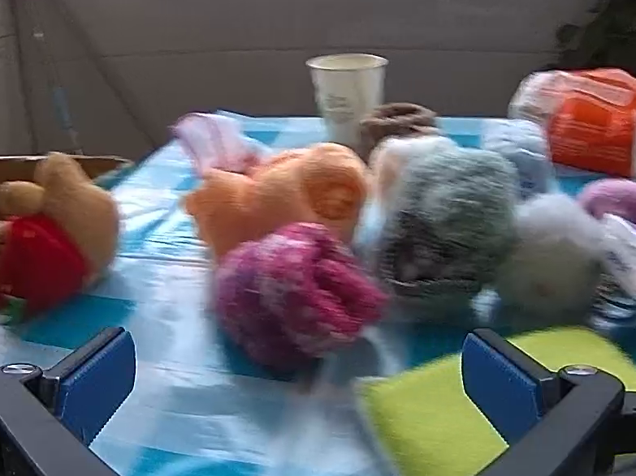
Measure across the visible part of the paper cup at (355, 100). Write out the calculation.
Physical span ≈ 7.7 cm
Opposite edges: (316, 100), (382, 100)
Apparent span = 382 − 316 = 66 px
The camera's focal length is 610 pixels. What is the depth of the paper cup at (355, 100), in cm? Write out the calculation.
Distance from the camera = focal length × physical span / apparent span = 610 × 7.7 / 66 = 71.2 cm
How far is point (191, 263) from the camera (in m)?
0.46
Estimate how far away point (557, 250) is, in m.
0.36
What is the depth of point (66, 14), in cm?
144.5
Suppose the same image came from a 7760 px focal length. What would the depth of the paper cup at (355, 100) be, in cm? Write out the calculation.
Distance from the camera = focal length × physical span / apparent span = 7760 × 7.7 / 66 = 905.3 cm
